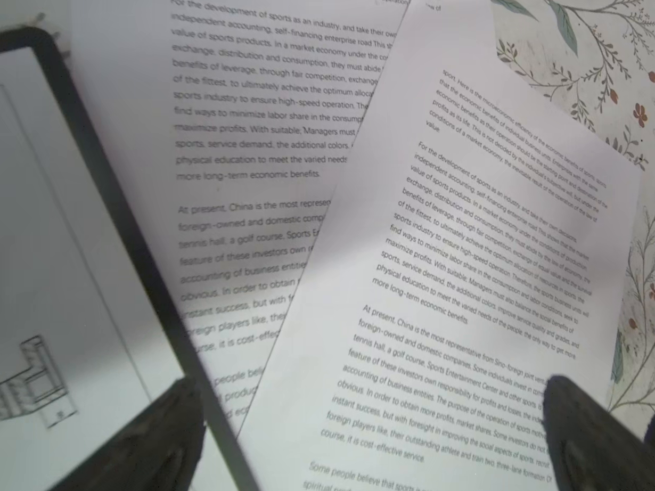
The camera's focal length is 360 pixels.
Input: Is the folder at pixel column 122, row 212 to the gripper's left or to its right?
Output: Left, no doubt.
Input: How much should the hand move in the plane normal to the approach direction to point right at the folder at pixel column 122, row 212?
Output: It's 93 millimeters left and 22 millimeters up.
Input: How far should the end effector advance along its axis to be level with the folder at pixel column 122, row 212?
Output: Roughly 56 millimeters.
